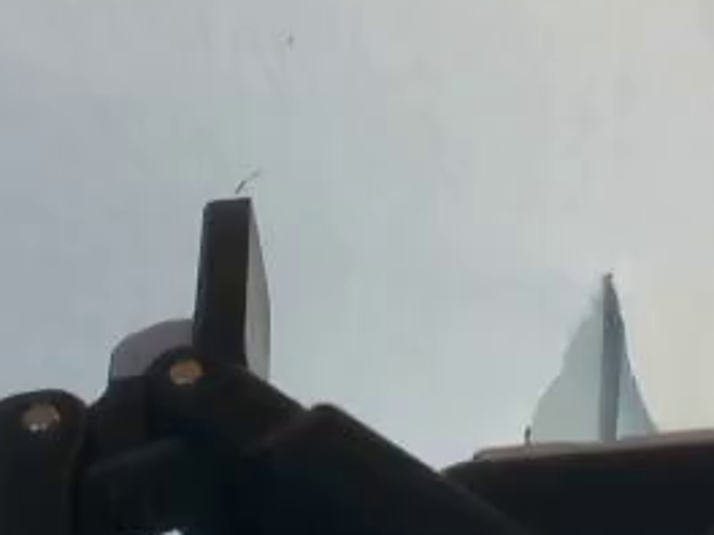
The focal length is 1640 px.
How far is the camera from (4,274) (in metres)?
0.70

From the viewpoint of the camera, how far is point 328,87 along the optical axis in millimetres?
631

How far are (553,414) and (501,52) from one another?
19.7 cm

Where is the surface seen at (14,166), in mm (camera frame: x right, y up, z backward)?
(-136, 40, -660)

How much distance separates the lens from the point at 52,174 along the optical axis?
2.172 ft

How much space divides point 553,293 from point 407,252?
6.6 centimetres

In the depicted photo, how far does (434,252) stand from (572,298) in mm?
64

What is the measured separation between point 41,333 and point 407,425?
171mm

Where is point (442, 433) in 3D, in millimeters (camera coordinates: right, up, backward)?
(40, -77, -758)

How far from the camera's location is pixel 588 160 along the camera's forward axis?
0.65m

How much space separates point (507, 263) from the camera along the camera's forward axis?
68.8cm

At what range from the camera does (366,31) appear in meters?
0.61

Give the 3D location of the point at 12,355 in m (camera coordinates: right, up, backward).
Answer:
(-0.153, -0.039, -0.731)

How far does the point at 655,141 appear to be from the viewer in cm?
64.5

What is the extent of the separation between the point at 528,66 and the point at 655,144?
0.207ft

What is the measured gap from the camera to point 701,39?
61.4 centimetres

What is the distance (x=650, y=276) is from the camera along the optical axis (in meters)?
0.69
